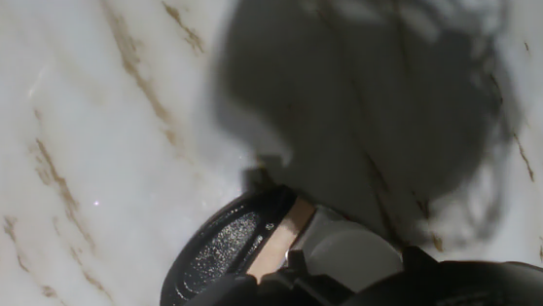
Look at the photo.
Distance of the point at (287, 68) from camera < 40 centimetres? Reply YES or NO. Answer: YES
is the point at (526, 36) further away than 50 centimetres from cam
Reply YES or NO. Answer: NO
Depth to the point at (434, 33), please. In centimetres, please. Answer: roughly 31.8 centimetres
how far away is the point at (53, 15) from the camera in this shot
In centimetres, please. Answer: roughly 32.2 centimetres
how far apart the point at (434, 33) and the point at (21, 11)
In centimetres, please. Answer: roughly 29.8 centimetres
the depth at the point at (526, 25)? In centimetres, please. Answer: roughly 31.7 centimetres
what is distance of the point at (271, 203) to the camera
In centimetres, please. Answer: roughly 30.1 centimetres
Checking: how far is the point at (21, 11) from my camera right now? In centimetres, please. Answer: roughly 32.2 centimetres
